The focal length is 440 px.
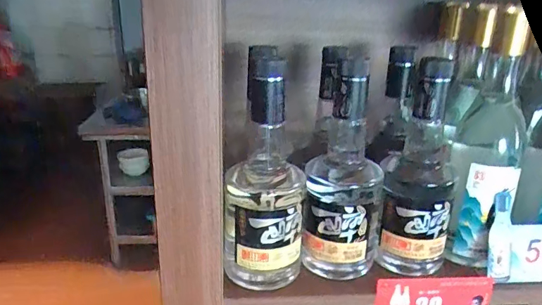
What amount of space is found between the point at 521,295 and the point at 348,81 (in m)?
0.294

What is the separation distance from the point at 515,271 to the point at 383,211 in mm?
152

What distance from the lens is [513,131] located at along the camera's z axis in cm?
46.9

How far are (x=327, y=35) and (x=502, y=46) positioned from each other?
0.206 meters

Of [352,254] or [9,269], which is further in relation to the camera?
[9,269]

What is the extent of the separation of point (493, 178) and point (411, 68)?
6.11 inches

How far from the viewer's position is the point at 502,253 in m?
0.462

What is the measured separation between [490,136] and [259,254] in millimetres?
281

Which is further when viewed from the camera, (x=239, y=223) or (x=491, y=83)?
(x=491, y=83)

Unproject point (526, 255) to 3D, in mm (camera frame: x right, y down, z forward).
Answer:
(271, 110, 465)

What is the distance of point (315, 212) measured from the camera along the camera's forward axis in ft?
1.476

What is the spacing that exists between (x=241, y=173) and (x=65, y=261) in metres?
2.287

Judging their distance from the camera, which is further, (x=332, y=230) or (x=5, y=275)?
(x=5, y=275)

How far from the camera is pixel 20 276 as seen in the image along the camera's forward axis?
2244 mm

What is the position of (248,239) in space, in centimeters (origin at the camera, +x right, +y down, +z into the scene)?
(-2.2, 8.4, 41.8)

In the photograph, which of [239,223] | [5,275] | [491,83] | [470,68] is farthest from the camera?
[5,275]

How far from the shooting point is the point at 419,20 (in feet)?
2.015

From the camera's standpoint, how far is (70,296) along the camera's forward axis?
2066 millimetres

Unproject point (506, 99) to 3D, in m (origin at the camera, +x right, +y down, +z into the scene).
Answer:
(0.246, -0.055, 0.456)

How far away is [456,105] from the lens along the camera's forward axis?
0.538m

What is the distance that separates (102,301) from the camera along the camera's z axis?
2010 millimetres

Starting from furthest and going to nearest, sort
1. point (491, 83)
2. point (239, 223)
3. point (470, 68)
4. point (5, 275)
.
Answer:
point (5, 275)
point (470, 68)
point (491, 83)
point (239, 223)

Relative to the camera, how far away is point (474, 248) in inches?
19.03
